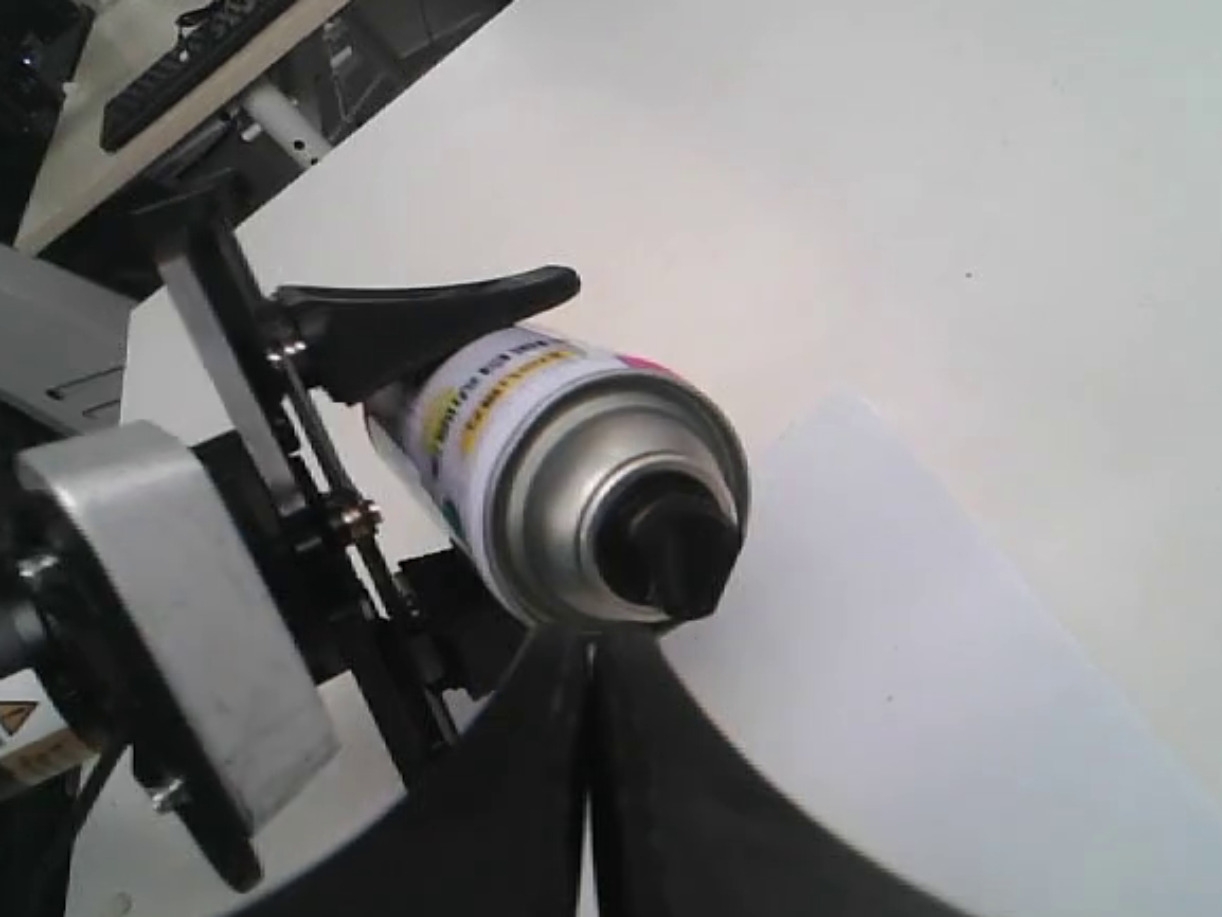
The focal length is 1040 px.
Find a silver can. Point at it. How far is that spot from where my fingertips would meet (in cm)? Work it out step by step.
Where the fingertips would meet: at (588, 753), depth: about 12.0 cm
Silver can: at (536, 420), depth: about 20.6 cm
Forward = object depth - fingertip depth = 20.6 - 12.0 = 8.6 cm
Right of the fingertips: about -0.9 cm
Down from the fingertips: about -4.2 cm
Distance = sqrt(forward^2 + right^2 + down^2) = sqrt(8.6^2 + (-0.9)^2 + (-4.2)^2) = 9.6 cm
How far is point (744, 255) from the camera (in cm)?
48.7
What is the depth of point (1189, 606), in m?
0.294
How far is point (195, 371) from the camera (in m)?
0.753
